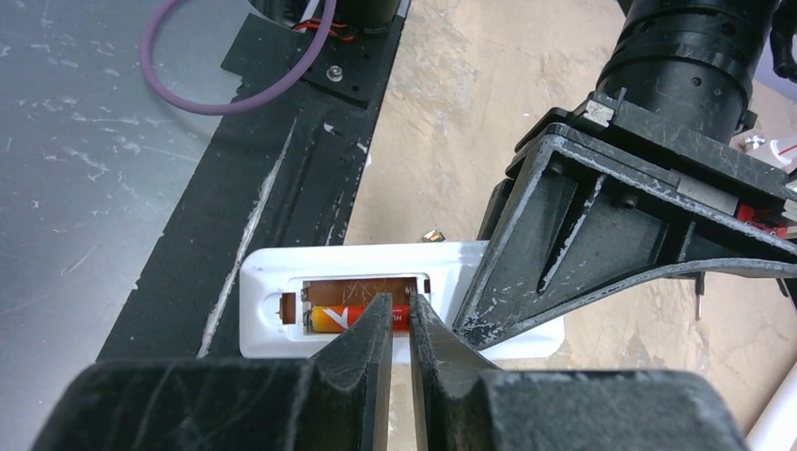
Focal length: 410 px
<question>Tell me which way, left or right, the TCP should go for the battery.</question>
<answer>Left</answer>
